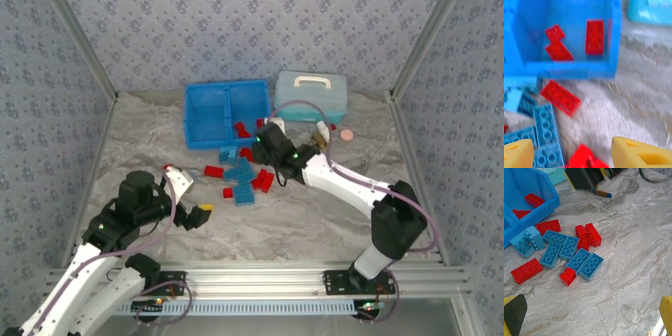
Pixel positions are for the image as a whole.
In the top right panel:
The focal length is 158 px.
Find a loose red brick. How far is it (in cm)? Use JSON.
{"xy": [560, 97], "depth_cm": 26.0}
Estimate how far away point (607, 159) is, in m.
0.235
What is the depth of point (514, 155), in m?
0.069
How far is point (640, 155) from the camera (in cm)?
6.9
